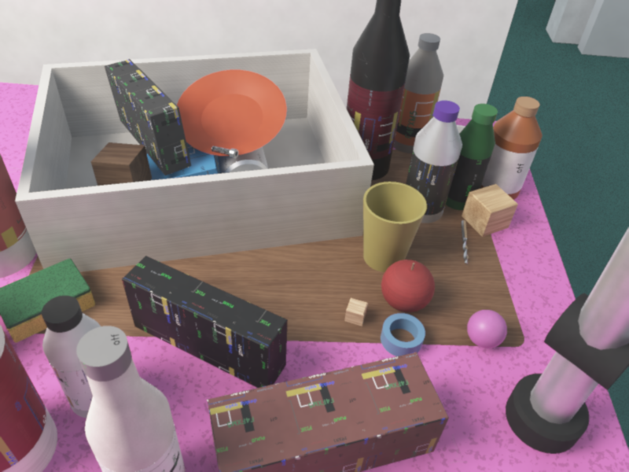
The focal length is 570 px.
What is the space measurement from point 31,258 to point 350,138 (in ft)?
1.394

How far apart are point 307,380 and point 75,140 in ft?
1.902

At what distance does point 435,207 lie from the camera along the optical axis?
0.771 m

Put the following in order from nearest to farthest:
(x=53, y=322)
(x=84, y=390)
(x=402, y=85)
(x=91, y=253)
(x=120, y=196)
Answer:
(x=53, y=322) < (x=84, y=390) < (x=120, y=196) < (x=91, y=253) < (x=402, y=85)

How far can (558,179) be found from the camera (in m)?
2.105

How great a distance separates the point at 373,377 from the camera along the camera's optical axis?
53.0cm

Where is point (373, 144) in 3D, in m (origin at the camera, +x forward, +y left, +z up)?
(0.804, -0.084, 0.130)

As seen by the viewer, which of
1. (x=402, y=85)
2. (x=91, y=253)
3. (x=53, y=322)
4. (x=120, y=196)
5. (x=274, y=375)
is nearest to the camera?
(x=53, y=322)

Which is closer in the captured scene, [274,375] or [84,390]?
[84,390]

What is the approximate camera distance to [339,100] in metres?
0.781

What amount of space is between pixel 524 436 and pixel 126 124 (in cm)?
63.4

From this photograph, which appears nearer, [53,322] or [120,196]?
[53,322]

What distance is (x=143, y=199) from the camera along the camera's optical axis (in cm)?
63.8

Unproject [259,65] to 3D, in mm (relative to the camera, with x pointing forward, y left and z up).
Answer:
(871, 85, 262)

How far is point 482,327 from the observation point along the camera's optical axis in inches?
24.37

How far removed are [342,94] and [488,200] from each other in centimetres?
54.4

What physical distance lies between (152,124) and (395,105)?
32.0 centimetres

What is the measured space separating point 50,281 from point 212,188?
210 millimetres

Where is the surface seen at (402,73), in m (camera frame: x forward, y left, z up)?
(0.739, -0.115, 0.212)

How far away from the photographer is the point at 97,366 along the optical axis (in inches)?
13.36

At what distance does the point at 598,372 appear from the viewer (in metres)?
0.461

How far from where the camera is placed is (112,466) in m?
0.404

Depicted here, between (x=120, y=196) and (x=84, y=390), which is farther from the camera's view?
(x=120, y=196)
